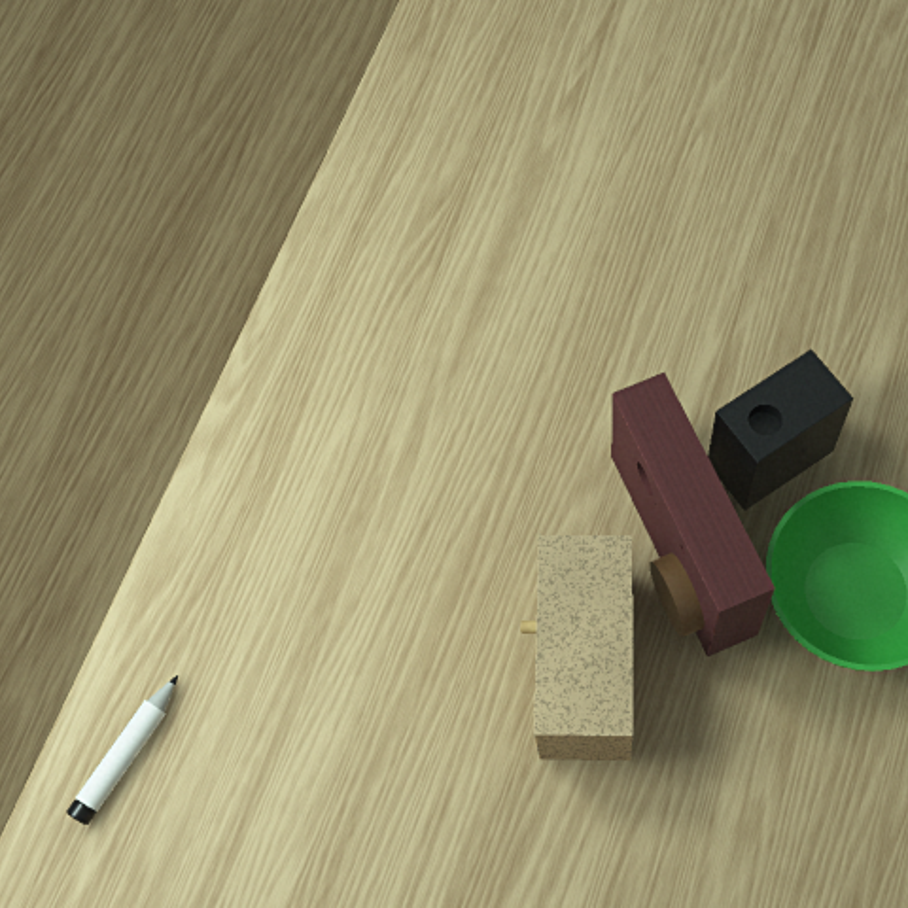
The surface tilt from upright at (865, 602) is 90 degrees.
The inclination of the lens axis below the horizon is 66 degrees.
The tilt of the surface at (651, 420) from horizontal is 0 degrees.
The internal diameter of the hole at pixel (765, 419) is 0.7in.
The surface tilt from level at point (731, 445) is 89 degrees.
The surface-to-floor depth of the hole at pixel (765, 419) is 0.4in.
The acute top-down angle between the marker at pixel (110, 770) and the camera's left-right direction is 57 degrees.
